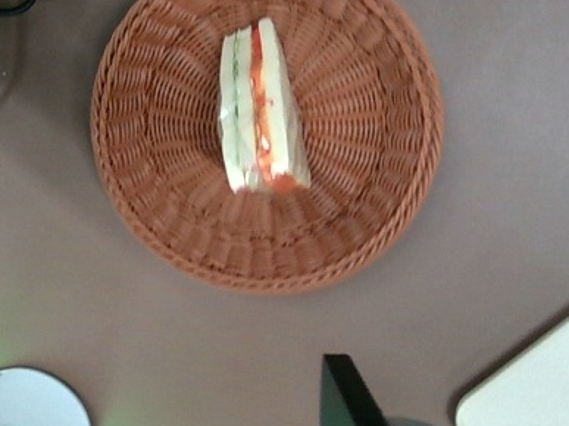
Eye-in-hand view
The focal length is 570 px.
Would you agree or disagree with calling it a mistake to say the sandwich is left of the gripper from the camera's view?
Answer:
agree
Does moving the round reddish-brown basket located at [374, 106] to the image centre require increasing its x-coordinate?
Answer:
no
